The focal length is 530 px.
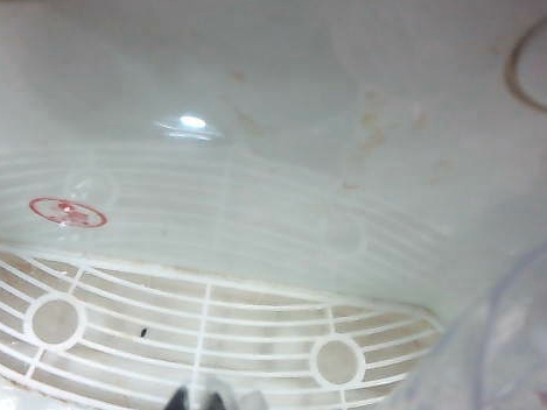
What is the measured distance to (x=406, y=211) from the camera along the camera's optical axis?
0.151 m

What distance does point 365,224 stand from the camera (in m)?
0.162

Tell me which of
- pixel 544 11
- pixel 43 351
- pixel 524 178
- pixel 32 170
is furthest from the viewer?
pixel 43 351

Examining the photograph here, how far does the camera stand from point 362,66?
9.4 cm

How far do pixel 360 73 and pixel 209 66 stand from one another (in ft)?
0.091

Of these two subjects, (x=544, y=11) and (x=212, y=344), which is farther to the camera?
(x=212, y=344)

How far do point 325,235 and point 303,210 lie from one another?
22mm

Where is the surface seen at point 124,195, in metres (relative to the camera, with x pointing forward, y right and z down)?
(0.161, -0.046, -0.003)

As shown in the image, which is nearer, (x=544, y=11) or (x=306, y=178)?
(x=544, y=11)

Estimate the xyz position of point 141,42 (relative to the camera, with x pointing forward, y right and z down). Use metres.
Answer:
(0.093, -0.024, -0.029)

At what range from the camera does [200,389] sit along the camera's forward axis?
21.8cm

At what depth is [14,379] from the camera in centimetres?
20.4

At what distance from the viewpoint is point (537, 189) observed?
0.130 metres

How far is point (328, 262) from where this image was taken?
202 mm

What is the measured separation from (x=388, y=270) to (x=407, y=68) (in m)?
0.120

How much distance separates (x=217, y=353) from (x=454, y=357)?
9.9 centimetres

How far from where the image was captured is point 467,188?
0.134 metres

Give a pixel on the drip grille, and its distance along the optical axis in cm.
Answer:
(189,323), 22.5 cm
